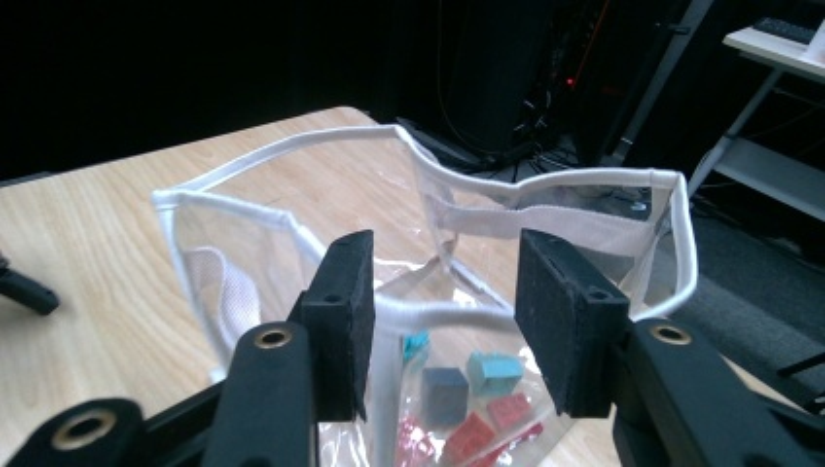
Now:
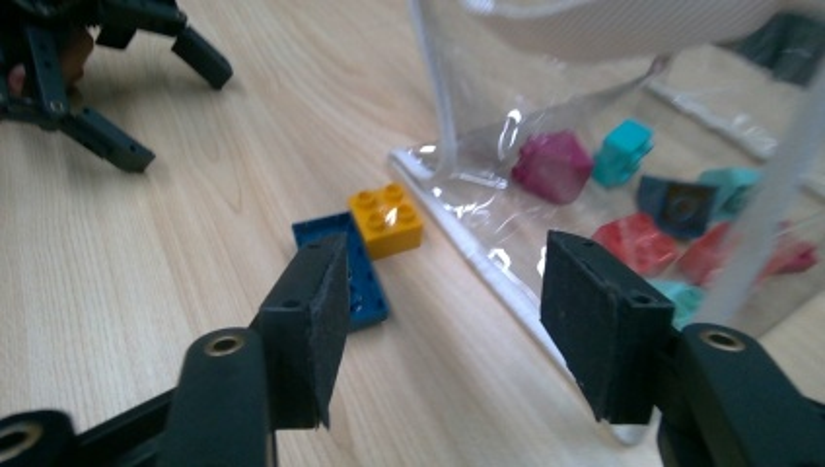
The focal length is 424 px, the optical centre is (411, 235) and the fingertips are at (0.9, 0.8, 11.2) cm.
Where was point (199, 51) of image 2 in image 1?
[23, 291]
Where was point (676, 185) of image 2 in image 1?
[439, 386]
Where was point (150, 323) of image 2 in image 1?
out of view
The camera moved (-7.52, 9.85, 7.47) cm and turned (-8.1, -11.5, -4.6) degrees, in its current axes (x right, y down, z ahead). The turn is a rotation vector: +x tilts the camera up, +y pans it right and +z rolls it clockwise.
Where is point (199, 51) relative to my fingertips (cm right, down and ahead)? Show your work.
Match in image 1: (23, 291)
Lens distortion: small
With the camera's turn undone = (23, 291) rotated by (8.1, 11.5, 4.6) degrees = (157, 203)
Disparity in y = 203 - 51 = 152 px
Pixels from centre = 203 - 235 = -32 px
Depth = (focal length * move down - pixels from centre * move ahead) / disparity = (424 * 9.85 - (-32) * 7.47) / 152 = (4176.4 - (-239.04)) / 152 = 4415.44 / 152 = 29.0 cm
Right of the camera ~ -14.6 cm
Down from the camera ~ -12.7 cm
From the fingertips = (right, down, depth) - fingertips = (-14.6, -12.7, 29.0) - (0.9, 0.8, 11.2) = (-15.5, -13.5, 17.8) cm
Between the fingers? no
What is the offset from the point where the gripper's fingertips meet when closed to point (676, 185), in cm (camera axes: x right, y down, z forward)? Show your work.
Match in image 1: (439, 386)
Lens distortion: small
With the camera's turn undone = (439, 386) rotated by (8.1, 11.5, 4.6) degrees = (514, 330)
Disparity in x = 514 - 676 = -162 px
Pixels from centre = 514 - 411 = 103 px
Depth = (focal length * move right - pixels from centre * move ahead) / disparity = (424 * (-7.52) - 103 * 7.47) / (-162) = (-3188.48 - 769.41) / (-162) = -3957.89 / (-162) = 24.4 cm
Right of the camera ~ 15.4 cm
Down from the camera ~ -2.9 cm
From the fingertips = (right, down, depth) - fingertips = (15.4, -2.9, 24.4) - (0.9, 0.8, 11.2) = (14.5, -3.7, 13.2) cm
Between the fingers? no
